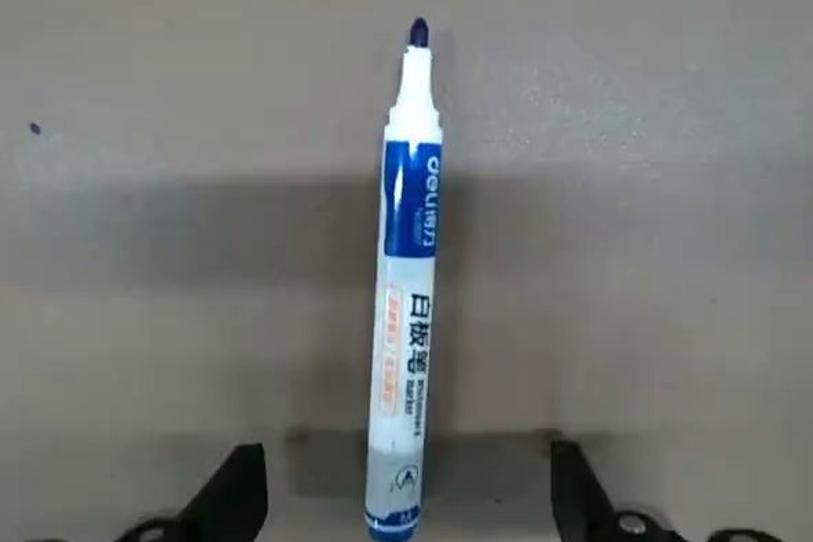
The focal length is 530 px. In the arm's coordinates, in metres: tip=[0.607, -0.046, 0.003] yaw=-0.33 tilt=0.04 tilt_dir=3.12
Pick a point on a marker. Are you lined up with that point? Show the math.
Marker: pixel (414, 136)
Where the gripper would land: (412, 450)
Error right in the image ≈ 0.002 m
Error up in the image ≈ 0.089 m
Image right, in the arm's axes = (cos(yaw), sin(yaw)) = (cos(-0.33), sin(-0.33)) = (0.946, -0.324)
Image up, in the arm's axes = (-sin(yaw), cos(yaw)) = (0.324, 0.946)
Move = error right × image right + error up × image up = 0.002 × (0.946, -0.324) + 0.089 × (0.324, 0.946) = (0.031, 0.084) m
New position = tip + move = (0.607, -0.046) + (0.031, 0.084) = (0.638, 0.038) m
Length of the move = √(0.031² + 0.084²) = 0.090 m
Lined up (within 0.02 m)? 0.090 ≥ 0.02, so no
